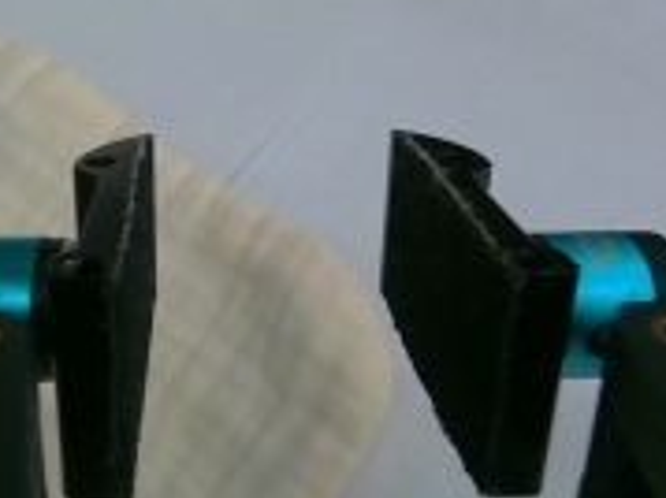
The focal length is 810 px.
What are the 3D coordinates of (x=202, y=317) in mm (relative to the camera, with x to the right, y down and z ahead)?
(-30, 16, 185)

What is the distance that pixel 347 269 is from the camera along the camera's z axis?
19.6 centimetres

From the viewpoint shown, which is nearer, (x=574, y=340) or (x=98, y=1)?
(x=574, y=340)

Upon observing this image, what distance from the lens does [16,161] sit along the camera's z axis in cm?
19.9

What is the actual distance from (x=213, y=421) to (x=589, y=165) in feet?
0.38

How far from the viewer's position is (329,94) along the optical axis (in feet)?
0.72

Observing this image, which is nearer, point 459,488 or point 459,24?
point 459,488

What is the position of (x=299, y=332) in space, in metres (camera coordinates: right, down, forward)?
(-0.008, 0.019, 0.186)

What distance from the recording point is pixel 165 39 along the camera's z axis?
0.23 m

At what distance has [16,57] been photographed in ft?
0.71

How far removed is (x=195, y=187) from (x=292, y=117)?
0.03 metres

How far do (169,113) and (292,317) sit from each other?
67 mm

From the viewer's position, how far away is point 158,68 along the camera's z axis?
0.22m

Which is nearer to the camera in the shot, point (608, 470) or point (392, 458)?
point (608, 470)

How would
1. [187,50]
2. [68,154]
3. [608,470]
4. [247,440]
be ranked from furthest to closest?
[187,50]
[68,154]
[247,440]
[608,470]

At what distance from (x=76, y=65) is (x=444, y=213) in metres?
0.16

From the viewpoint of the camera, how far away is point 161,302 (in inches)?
7.29

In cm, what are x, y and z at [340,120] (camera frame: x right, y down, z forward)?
(0.1, -3.4, 21.7)

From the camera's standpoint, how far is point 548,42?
0.783 feet

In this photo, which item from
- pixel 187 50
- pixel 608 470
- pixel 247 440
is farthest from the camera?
pixel 187 50

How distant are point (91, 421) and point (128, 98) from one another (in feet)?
0.51

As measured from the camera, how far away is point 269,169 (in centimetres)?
20.7

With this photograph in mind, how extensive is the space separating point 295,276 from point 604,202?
80 mm
